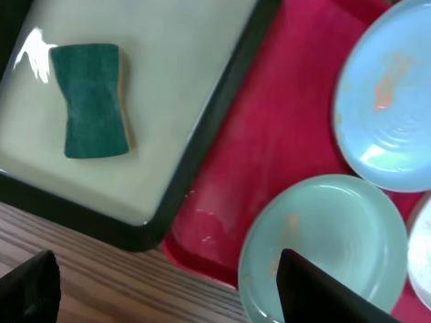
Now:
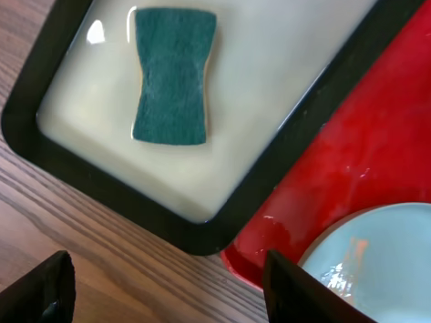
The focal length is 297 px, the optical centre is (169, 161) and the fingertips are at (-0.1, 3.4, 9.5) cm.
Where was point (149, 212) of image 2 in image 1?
[92, 221]
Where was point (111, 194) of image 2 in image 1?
[54, 210]
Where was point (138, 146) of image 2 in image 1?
[73, 164]
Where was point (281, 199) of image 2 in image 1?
[207, 193]
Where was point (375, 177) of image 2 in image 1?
[281, 162]
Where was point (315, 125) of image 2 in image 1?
[219, 123]
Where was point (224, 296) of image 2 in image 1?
[181, 292]
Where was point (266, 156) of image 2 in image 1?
[186, 157]
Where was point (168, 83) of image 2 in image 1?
[87, 106]
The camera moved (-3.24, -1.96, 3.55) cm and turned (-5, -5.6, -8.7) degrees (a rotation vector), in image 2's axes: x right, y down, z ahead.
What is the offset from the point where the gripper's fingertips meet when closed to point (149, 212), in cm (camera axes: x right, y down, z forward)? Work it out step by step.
Match in image 1: (92, 221)
Lens distortion: small
Without the rotation = (92, 221) rotated by (5, 5.6, 8.7) degrees = (117, 184)
Shift in x = 117 - 149 = -32 px
Pixels from centre = 117 - 169 = -52 px
Depth = (focal length × move right - pixels from centre × move ahead) / shift = (297 × (-3.24) - (-52) × 3.55) / (-32) = (-962.28 - (-184.6)) / (-32) = -777.68 / (-32) = 24.3 cm
Right of the camera = (x - centre x) × depth / focal length = (149 - 169) × 24.3 / 297 = -1.6 cm
Down from the camera = (y - centre y) × depth / focal length = (212 - 161) × 24.3 / 297 = 4.2 cm
From the fingertips = (right, down, depth) - fingertips = (-1.6, 4.2, 24.3) - (-0.1, 3.4, 9.5) = (-1.5, 0.8, 14.8) cm
If I closed now, would that point be between the fingertips? no
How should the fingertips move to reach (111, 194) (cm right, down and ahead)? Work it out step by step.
Match in image 1: (54, 210)
Lens distortion: small
Without the rotation = (54, 210) rotated by (5, 5.6, 8.7) degrees = (83, 168)
Shift in x = 83 - 111 = -28 px
Pixels from centre = 83 - 169 = -86 px
Depth = (focal length × move right - pixels from centre × move ahead) / shift = (297 × (-3.24) - (-86) × 3.55) / (-28) = (-962.28 - (-305.3)) / (-28) = -656.98 / (-28) = 23.5 cm
Right of the camera = (x - centre x) × depth / focal length = (111 - 169) × 23.5 / 297 = -4.6 cm
Down from the camera = (y - centre y) × depth / focal length = (194 - 161) × 23.5 / 297 = 2.6 cm
From the fingertips = (right, down, depth) - fingertips = (-4.6, 2.6, 23.5) - (-0.1, 3.4, 9.5) = (-4.5, -0.8, 14.0) cm
If I closed now, would that point be between the fingertips? no
